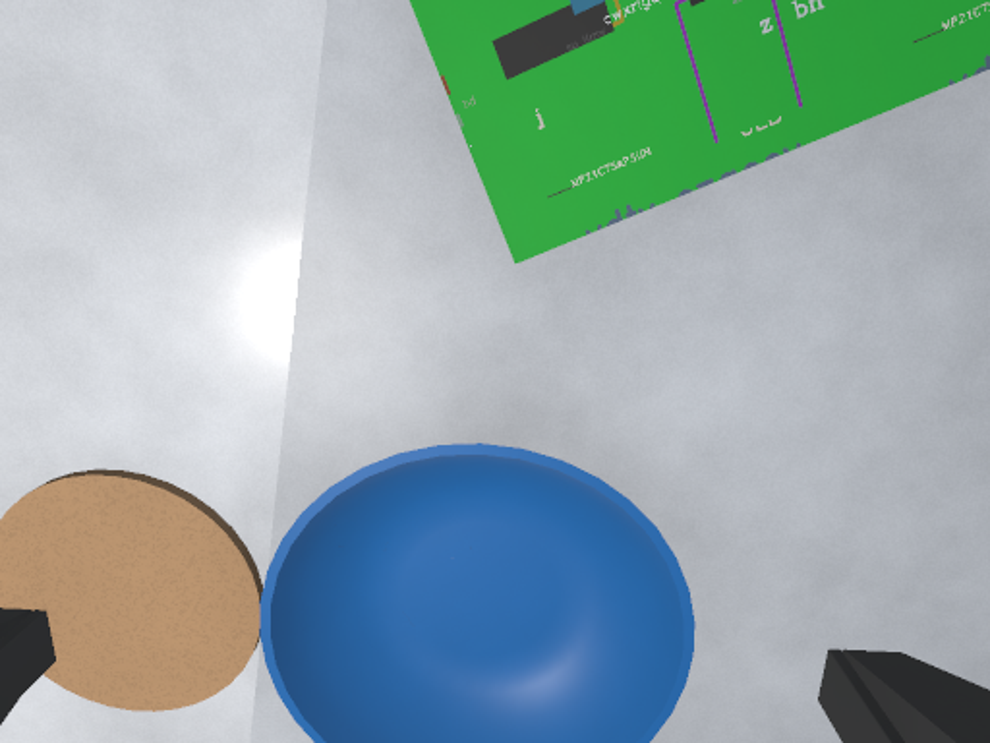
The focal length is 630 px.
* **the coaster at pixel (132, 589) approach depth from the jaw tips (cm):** 10
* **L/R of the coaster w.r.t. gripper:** left
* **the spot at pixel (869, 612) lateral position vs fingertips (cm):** right by 13
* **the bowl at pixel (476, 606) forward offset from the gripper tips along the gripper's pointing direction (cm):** 11
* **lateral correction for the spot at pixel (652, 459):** right
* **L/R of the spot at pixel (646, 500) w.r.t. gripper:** right
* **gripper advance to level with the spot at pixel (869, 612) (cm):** 11
